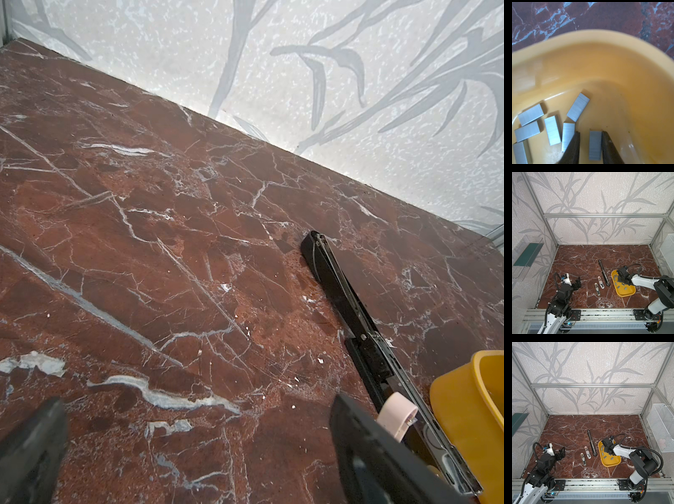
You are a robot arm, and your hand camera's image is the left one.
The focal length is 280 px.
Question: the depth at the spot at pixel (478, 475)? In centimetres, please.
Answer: 31.6 centimetres.

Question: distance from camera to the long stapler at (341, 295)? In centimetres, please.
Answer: 37.3 centimetres.

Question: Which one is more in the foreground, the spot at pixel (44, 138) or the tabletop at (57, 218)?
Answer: The tabletop at (57, 218).

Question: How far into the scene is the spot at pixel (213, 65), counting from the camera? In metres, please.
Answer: 0.514 metres.

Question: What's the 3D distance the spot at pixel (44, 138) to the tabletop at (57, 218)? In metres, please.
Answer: 0.126 metres.

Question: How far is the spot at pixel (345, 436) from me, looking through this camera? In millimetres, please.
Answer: 92 millimetres.

